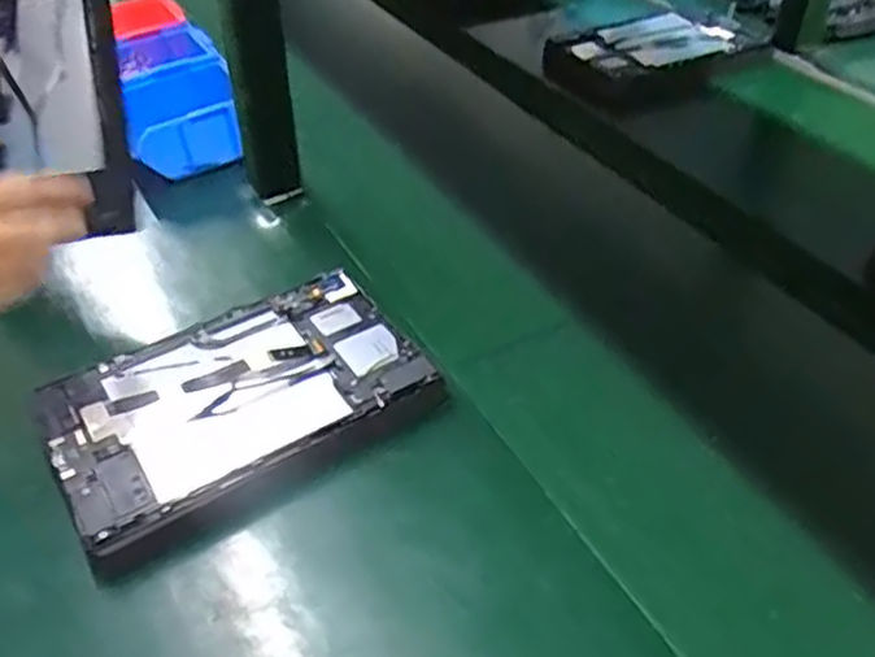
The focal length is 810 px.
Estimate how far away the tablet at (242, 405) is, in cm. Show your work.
Opposite edges: (68, 513), (419, 347)
Actual size ≈ 27.2 cm
Size in the image = √((419 − 68)² + (513 − 347)²) = 388 px
Depth = focal length × actual size ÷ size in the image = 810 × 27.2 ÷ 388 = 56.8 cm
